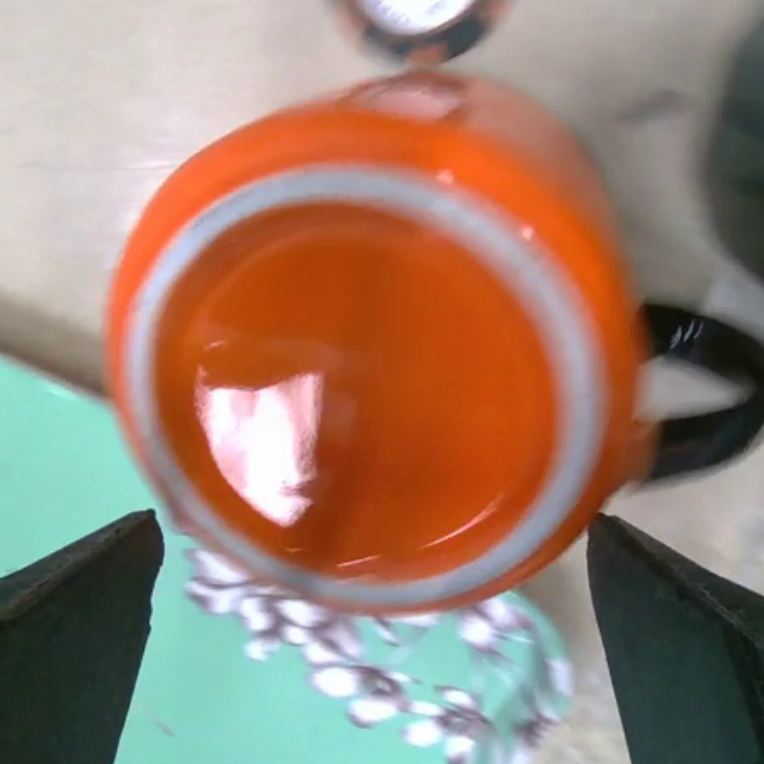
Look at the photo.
On which side of the black handle @ (706, 437), left or right as the camera sees it, should a brace go so it doesn't tip when the gripper pulls it sideways? left
In 'the black handle @ (706, 437) is ___ the camera than the orange mug @ (378, 343)', which phrase, farther from or closer to, would make the sentence wrong? closer to
For a person facing the camera, which one is on their left, the black handle @ (706, 437) or the orange mug @ (378, 343)? the black handle
First claim: the black handle @ (706, 437) is not nearer the camera than the orange mug @ (378, 343). Second claim: the orange mug @ (378, 343) is not nearer the camera than the black handle @ (706, 437). Which is accurate, the first claim or the second claim? the first claim
